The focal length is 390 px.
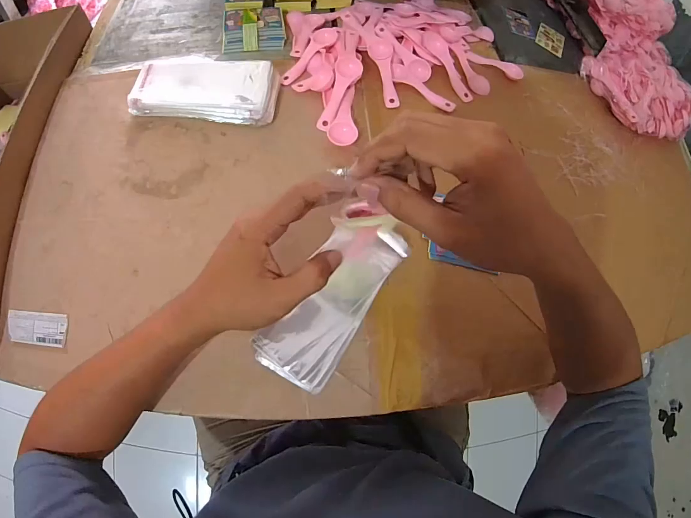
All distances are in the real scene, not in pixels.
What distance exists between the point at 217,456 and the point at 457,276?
1.432ft

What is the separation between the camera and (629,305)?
1.421 feet

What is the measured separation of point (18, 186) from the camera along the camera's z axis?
365mm

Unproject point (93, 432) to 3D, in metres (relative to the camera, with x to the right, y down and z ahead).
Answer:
(-0.212, 0.163, 0.267)

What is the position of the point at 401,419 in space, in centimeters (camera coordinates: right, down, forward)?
(8.4, 23.2, 52.4)

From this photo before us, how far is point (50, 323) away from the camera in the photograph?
1.118 ft

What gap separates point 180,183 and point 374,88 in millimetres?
284

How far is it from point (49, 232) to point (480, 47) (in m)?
0.696

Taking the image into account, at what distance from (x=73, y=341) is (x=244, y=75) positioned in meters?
0.378

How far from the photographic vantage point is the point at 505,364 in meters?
0.410

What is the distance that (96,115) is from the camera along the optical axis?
430 millimetres

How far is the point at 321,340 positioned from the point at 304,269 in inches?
5.49

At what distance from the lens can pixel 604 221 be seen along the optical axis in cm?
47.0

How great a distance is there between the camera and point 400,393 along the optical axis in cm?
38.5

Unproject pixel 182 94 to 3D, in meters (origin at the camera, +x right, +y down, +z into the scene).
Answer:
(-0.198, -0.200, 0.416)

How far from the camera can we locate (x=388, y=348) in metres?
0.394

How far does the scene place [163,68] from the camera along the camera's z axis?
42.1 centimetres
